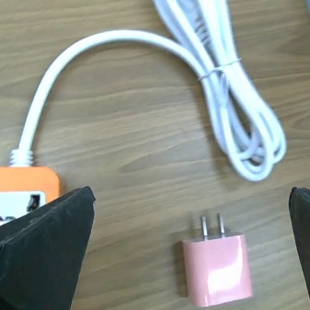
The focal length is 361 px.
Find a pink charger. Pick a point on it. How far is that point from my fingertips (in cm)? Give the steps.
Where the fingertips would meet: pixel (191, 195), depth ≈ 14.9 cm
Pink charger: pixel (217, 271), depth ≈ 23.4 cm
Ahead = object depth - fingertip depth = 23.4 - 14.9 = 8.5 cm
Right of the fingertips ≈ 1.3 cm
Down from the fingertips ≈ 5.9 cm
Total distance = √(ahead² + right² + down²) = √(8.5² + 1.3² + 5.9²) = 10.4 cm
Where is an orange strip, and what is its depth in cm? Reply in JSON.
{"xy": [6, 197], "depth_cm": 19.9}
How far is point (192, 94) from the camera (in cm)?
27.5
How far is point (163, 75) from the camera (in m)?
0.270
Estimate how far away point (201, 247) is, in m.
0.234
